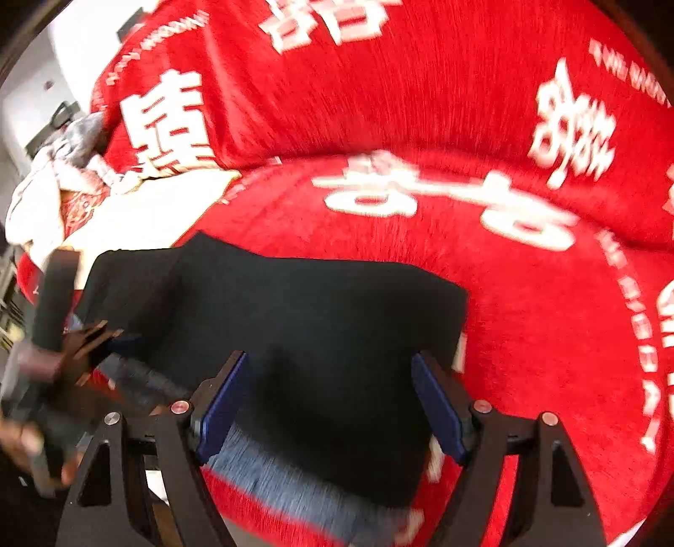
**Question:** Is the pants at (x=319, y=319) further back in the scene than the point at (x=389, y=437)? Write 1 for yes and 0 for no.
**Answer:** 1

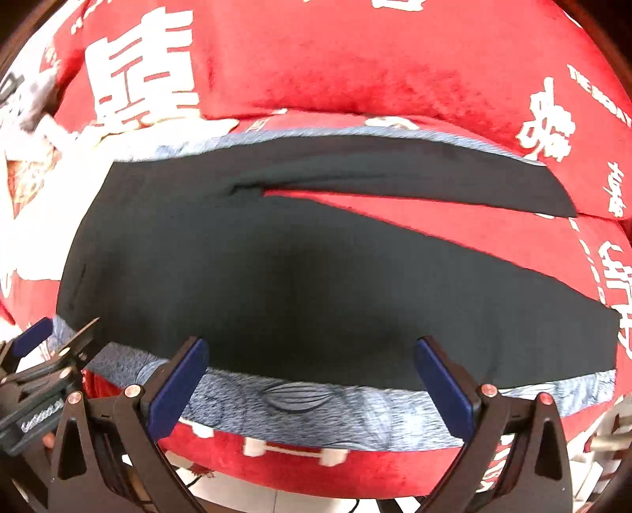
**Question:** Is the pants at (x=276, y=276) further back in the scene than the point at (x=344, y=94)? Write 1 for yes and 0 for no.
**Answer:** 0

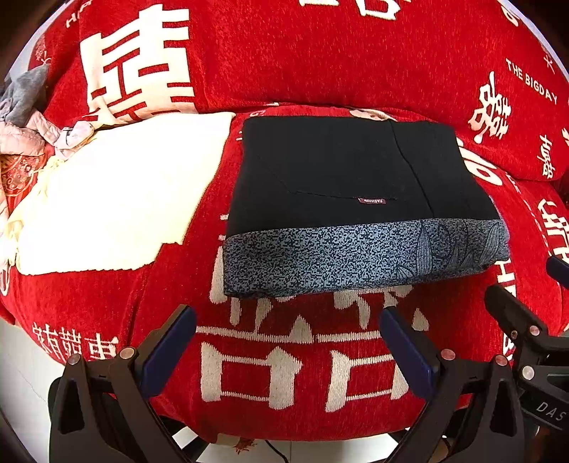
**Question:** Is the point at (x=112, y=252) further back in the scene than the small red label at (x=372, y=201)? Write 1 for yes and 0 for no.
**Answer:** 1

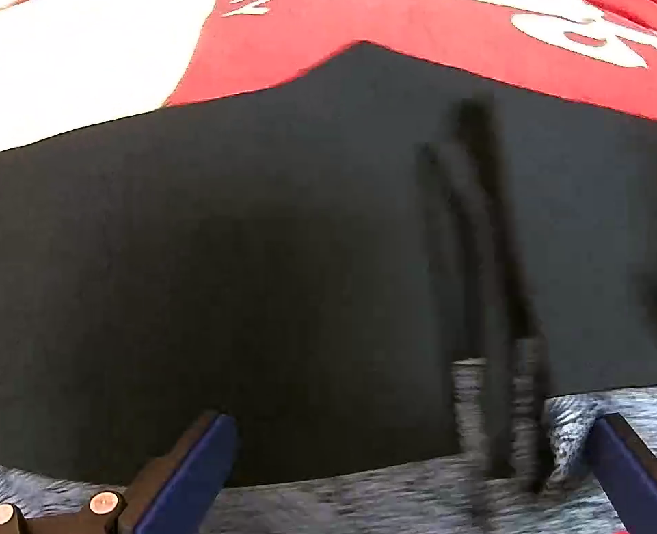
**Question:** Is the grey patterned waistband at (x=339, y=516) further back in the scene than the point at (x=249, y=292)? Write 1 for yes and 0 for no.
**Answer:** 0

